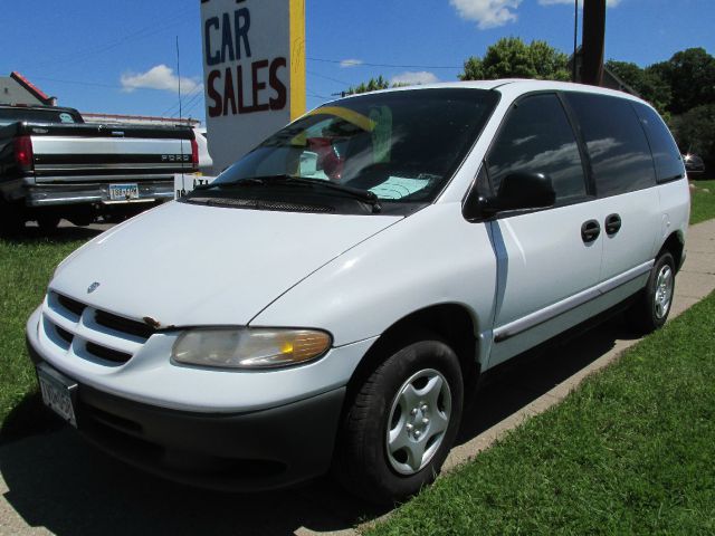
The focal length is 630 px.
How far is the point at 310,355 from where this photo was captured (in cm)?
206

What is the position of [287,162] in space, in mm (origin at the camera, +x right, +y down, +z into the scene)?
(-373, -564, 3344)

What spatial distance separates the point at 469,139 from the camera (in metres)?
2.88

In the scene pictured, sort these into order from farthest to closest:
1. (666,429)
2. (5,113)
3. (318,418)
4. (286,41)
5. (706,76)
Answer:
(706,76), (5,113), (286,41), (666,429), (318,418)

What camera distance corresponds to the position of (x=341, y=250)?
2281 mm

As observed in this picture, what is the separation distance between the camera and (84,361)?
229cm

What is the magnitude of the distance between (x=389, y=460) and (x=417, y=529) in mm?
271

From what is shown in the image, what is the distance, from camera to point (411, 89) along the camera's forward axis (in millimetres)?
3512

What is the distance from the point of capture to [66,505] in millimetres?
2596

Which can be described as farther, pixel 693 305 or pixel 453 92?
pixel 693 305

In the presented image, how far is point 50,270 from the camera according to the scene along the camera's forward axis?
6.17 m

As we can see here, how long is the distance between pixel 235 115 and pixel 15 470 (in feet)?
13.4

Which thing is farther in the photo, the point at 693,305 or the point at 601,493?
the point at 693,305

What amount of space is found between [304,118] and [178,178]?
6.79ft

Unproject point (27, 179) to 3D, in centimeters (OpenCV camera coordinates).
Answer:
(-387, -104, 733)

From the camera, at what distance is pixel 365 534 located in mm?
2354

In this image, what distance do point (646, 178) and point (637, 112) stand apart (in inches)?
22.0

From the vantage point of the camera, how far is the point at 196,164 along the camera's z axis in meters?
9.20

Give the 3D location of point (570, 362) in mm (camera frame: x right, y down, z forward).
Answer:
(1472, 653, 4328)

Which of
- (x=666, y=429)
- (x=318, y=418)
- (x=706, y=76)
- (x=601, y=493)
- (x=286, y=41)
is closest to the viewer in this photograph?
(x=318, y=418)

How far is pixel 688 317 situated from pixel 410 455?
3.69 m

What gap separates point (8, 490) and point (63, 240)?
6353 millimetres

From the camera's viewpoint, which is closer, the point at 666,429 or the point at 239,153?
the point at 666,429
